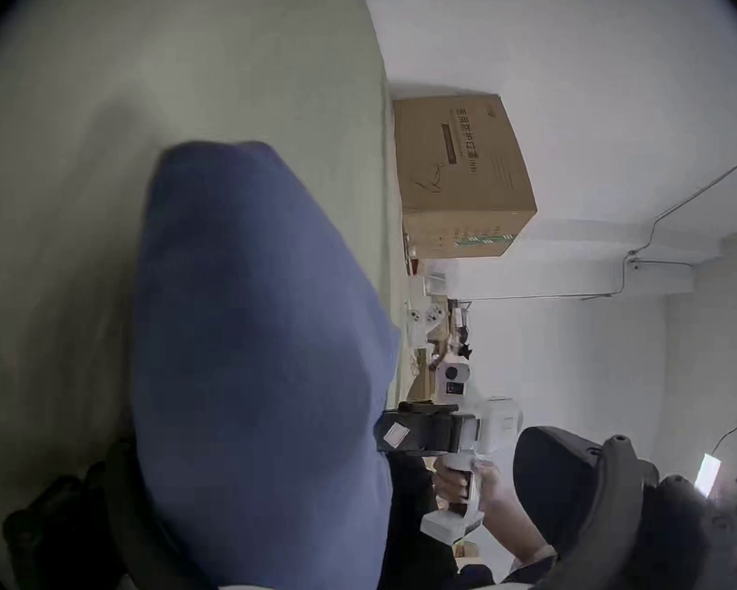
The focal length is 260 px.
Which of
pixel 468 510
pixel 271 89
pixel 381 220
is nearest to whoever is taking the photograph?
pixel 271 89

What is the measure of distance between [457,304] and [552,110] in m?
2.381

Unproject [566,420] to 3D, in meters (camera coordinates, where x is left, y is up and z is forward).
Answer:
(-2.367, -1.465, 2.313)

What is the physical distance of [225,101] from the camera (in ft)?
0.246

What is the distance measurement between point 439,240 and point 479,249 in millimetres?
255

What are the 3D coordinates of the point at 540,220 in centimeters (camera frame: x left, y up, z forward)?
(-155.2, 69.3, 201.4)

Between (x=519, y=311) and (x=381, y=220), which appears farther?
(x=519, y=311)

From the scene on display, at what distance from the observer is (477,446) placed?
24.9 cm

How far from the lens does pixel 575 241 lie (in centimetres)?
197.2

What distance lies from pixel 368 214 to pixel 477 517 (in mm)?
444

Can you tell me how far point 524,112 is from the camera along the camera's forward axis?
0.937m

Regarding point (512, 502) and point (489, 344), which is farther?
point (489, 344)

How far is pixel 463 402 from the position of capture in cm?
27.8

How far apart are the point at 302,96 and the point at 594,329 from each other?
12.316 feet

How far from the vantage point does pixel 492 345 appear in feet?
9.344

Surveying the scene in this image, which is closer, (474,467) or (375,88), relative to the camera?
(474,467)

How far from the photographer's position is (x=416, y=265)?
140.4cm

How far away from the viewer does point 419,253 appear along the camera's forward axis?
4.222 feet

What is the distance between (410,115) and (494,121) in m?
0.356

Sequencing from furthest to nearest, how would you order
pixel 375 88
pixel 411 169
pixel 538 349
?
pixel 538 349
pixel 411 169
pixel 375 88

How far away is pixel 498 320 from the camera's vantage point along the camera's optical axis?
2.913 metres

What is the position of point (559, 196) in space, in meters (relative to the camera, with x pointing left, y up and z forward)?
(-1.453, 0.776, 1.594)

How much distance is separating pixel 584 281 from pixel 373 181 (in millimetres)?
3277
